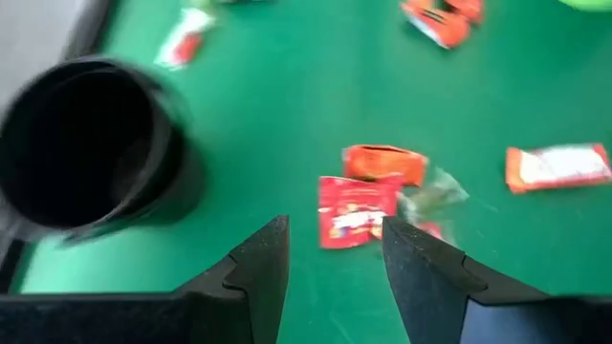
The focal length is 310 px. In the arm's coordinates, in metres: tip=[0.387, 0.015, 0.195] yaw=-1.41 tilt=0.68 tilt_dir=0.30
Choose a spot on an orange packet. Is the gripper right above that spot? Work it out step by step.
Orange packet: at (570, 165)
Where the gripper would land: (344, 261)
Error right in the image ≈ 0.206 m
Error up in the image ≈ 0.078 m
Image right, in the arm's axes = (cos(yaw), sin(yaw)) = (cos(-1.41), sin(-1.41)) = (0.160, -0.987)
Image up, in the arm's axes = (-sin(yaw), cos(yaw)) = (0.987, 0.160)
Move = error right × image right + error up × image up = 0.206 × (0.160, -0.987) + 0.078 × (0.987, 0.160) = (0.110, -0.191) m
New position = tip + move = (0.387, 0.015) + (0.110, -0.191) = (0.497, -0.176) m
Length of the move = √(0.110² + (-0.191)²) = 0.220 m
Lined up (within 0.02 m)? 0.220 ≥ 0.02, so no
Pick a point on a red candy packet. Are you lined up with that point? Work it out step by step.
Red candy packet: at (358, 202)
Where the gripper would land: (344, 261)
Error right in the image ≈ 0.016 m
Error up in the image ≈ 0.052 m
Image right, in the arm's axes = (cos(yaw), sin(yaw)) = (cos(-1.41), sin(-1.41)) = (0.160, -0.987)
Image up, in the arm's axes = (-sin(yaw), cos(yaw)) = (0.987, 0.160)
Move = error right × image right + error up × image up = 0.016 × (0.160, -0.987) + 0.052 × (0.987, 0.160) = (0.054, -0.007) m
New position = tip + move = (0.387, 0.015) + (0.054, -0.007) = (0.441, 0.008) m
Length of the move = √(0.054² + (-0.007)²) = 0.054 m
Lined up (within 0.02 m)? 0.054 ≥ 0.02, so no
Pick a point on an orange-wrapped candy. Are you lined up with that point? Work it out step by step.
Orange-wrapped candy: at (373, 161)
Where the gripper would land: (344, 261)
Error right in the image ≈ 0.032 m
Error up in the image ≈ 0.090 m
Image right, in the arm's axes = (cos(yaw), sin(yaw)) = (cos(-1.41), sin(-1.41)) = (0.160, -0.987)
Image up, in the arm's axes = (-sin(yaw), cos(yaw)) = (0.987, 0.160)
Move = error right × image right + error up × image up = 0.032 × (0.160, -0.987) + 0.090 × (0.987, 0.160) = (0.094, -0.017) m
New position = tip + move = (0.387, 0.015) + (0.094, -0.017) = (0.481, -0.002) m
Length of the move = √(0.094² + (-0.017)²) = 0.096 m
Lined up (within 0.02 m)? 0.096 ≥ 0.02, so no
